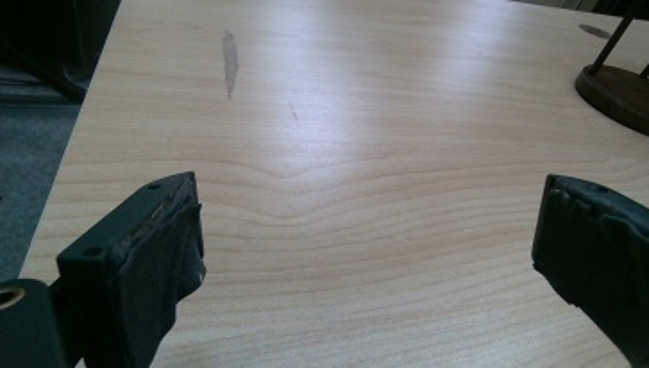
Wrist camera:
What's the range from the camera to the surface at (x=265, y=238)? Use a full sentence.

The camera is separated from the surface at (x=265, y=238) by 15.5 centimetres.

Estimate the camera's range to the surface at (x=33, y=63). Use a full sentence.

The z-distance from the camera to the surface at (x=33, y=63) is 106.0 centimetres.

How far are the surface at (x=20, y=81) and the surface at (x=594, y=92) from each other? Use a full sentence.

The distance of the surface at (x=20, y=81) from the surface at (x=594, y=92) is about 141.8 centimetres.

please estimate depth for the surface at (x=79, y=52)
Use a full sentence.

Measured from the camera, the surface at (x=79, y=52) is 109.3 centimetres away.

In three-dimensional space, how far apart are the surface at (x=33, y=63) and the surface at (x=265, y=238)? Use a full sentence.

As the crow flies, the surface at (x=33, y=63) to the surface at (x=265, y=238) is 123.9 centimetres.

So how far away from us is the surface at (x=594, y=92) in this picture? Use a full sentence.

Relative to the camera, the surface at (x=594, y=92) sits at a depth of 31.4 centimetres.

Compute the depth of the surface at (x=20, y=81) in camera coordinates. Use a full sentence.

The surface at (x=20, y=81) lies at roughly 115.1 centimetres from the camera.

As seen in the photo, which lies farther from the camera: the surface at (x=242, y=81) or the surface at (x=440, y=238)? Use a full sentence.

Of the surface at (x=242, y=81) and the surface at (x=440, y=238), the one sitting further away is the surface at (x=242, y=81).

